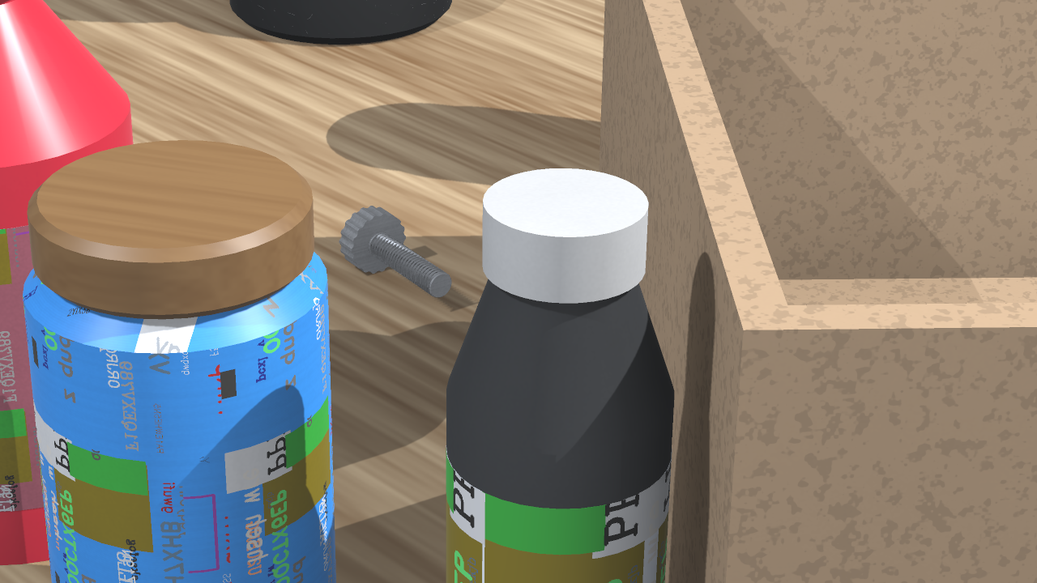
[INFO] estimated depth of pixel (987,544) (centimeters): 39
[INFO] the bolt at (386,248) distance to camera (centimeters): 64
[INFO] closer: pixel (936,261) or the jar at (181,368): jar at (181,368)
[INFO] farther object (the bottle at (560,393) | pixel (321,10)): pixel (321,10)
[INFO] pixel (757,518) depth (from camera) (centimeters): 38
